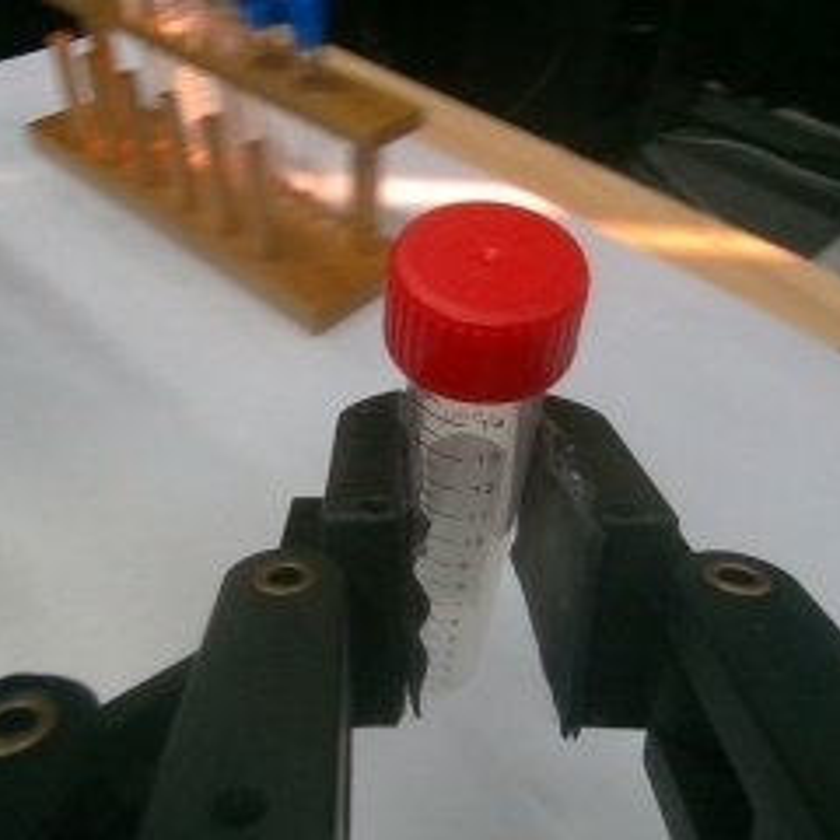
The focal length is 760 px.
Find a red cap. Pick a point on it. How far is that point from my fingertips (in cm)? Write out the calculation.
Where the fingertips would meet: pixel (450, 463), depth ≈ 11.2 cm
Red cap: pixel (488, 267), depth ≈ 6.4 cm
Ahead = object depth − fingertip depth = 6.4 − 11.2 = -4.8 cm
Right of the fingertips ≈ -0.1 cm
Down from the fingertips ≈ -1.9 cm
Straight-line distance = √(ahead² + right² + down²) = √((-4.8)² + (-0.1)² + (-1.9)²) = 5.2 cm
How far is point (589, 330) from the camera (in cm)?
35.5
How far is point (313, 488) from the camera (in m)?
0.281
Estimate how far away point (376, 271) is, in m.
0.354
